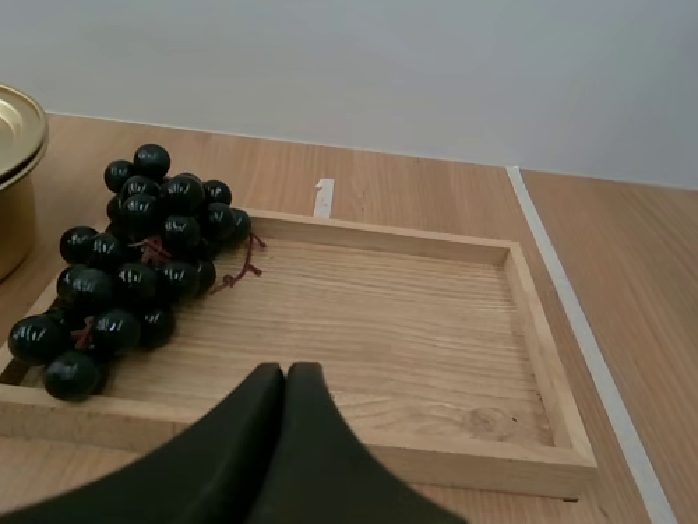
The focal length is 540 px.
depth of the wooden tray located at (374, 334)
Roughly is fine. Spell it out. twenty-nine centimetres
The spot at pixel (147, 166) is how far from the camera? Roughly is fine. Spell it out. thirty-one centimetres
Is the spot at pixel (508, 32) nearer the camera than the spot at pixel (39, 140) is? no
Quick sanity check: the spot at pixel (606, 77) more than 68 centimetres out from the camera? no
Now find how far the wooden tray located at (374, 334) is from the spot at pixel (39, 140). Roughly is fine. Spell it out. twenty-one centimetres
